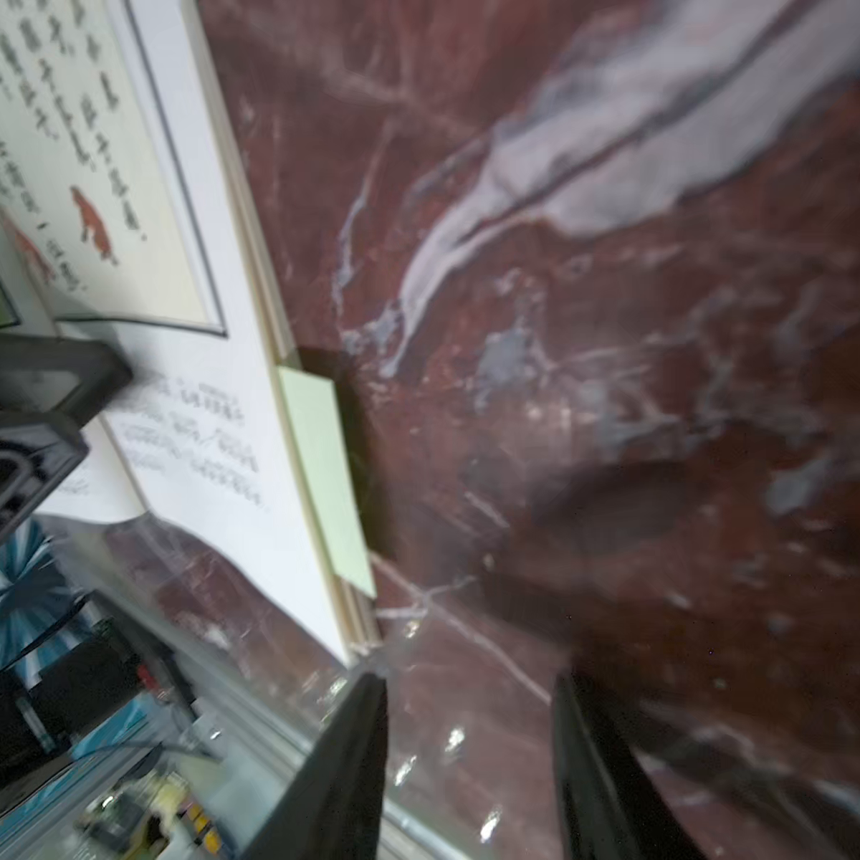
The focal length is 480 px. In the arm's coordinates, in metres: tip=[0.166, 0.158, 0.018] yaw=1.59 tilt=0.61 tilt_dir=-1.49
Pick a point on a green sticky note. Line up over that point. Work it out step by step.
Green sticky note: at (327, 476)
Going straight down, the gripper lands at: (506, 648)
Error right in the image ≈ -0.050 m
Error up in the image ≈ 0.024 m
Image right, in the arm's axes = (cos(yaw), sin(yaw)) = (cos(1.59), sin(1.59)) = (-0.019, 1.000)
Image up, in the arm's axes = (-sin(yaw), cos(yaw)) = (-1.000, -0.019)
Move = error right × image right + error up × image up = -0.050 × (-0.019, 1.000) + 0.024 × (-1.000, -0.019) = (-0.023, -0.050) m
Target = tip + move = (0.166, 0.158) + (-0.023, -0.050) = (0.143, 0.108) m
Length of the move = √((-0.023)² + (-0.050)²) = 0.055 m
Lined up before moving (within 0.02 m)? 0.055 ≥ 0.02, so no
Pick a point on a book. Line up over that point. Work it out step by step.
Book: at (239, 522)
Going straight down, the gripper lands at: (506, 648)
Error right in the image ≈ -0.104 m
Error up in the image ≈ -0.016 m, ignoring height (the point only appears above the landing spot because of the viewpoint)
Image right, in the arm's axes = (cos(yaw), sin(yaw)) = (cos(1.59), sin(1.59)) = (-0.019, 1.000)
Image up, in the arm's axes = (-sin(yaw), cos(yaw)) = (-1.000, -0.019)
Move = error right × image right + error up × image up = -0.104 × (-0.019, 1.000) + (-0.016) × (-1.000, -0.019) = (0.018, -0.104) m
Target = tip + move = (0.166, 0.158) + (0.018, -0.104) = (0.184, 0.054) m
Length of the move = √(0.018² + (-0.104)²) = 0.106 m
Lined up before moving (within 0.02 m)? 0.106 ≥ 0.02, so no
